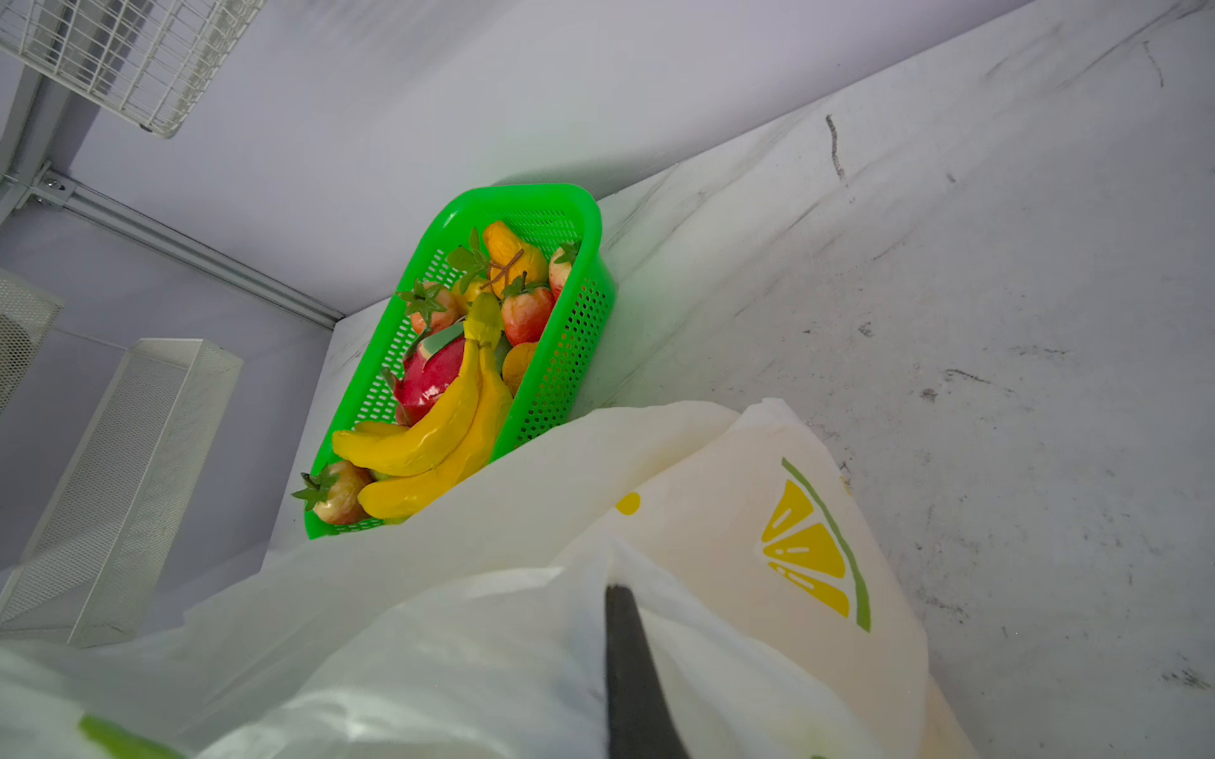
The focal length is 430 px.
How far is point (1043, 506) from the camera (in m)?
0.223
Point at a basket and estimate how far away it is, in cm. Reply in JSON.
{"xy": [550, 214], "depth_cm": 41.1}
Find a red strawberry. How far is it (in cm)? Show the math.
Location: (529, 302)
Endpoints: (511, 342), (534, 285)
Apparent span = √((534 − 511)² + (342 − 285)²) = 61 px
Real span ≈ 5.7 cm
Depth = focal length × real span / apparent span = 430 × 5.7 / 61 = 40.2 cm
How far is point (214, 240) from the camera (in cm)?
65.4
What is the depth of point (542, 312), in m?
0.410
